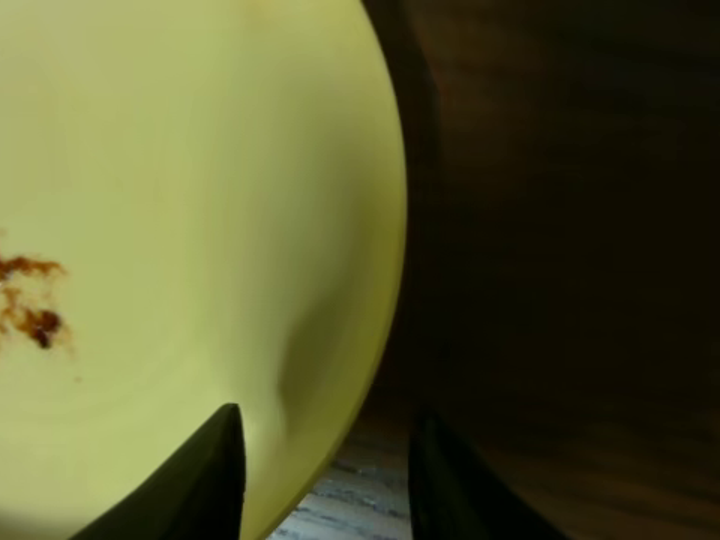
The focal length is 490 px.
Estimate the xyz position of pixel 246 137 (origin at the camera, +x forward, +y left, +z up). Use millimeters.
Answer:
(111, 26, 31)

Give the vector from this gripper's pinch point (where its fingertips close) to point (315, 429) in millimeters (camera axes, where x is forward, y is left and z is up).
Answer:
(14, 2, -1)

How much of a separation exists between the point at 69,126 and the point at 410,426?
11.2 centimetres

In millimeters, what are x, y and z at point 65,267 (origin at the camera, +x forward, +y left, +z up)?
(118, 75, 1)

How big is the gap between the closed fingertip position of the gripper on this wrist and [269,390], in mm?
22

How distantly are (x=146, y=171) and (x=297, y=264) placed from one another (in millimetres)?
45

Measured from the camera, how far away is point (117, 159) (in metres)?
0.117

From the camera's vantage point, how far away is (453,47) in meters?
0.113

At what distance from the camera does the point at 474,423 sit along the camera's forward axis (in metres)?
0.110

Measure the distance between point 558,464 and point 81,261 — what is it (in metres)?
0.121

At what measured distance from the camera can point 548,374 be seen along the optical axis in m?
0.109

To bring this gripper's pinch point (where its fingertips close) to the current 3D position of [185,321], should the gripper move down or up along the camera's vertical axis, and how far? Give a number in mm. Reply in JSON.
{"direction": "up", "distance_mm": 22}

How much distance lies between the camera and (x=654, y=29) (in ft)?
0.357

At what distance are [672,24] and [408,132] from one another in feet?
0.195

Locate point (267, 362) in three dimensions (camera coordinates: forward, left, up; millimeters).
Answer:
(111, 21, -21)

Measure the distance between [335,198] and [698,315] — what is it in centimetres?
8.0

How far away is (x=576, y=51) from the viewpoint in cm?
11.0

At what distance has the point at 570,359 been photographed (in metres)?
0.108

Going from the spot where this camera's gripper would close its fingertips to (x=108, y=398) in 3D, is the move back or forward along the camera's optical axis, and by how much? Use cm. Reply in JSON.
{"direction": "forward", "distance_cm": 2.2}

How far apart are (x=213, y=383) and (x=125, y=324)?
0.027 metres

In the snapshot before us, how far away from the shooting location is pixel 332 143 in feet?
0.348

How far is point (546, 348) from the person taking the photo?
0.109 metres
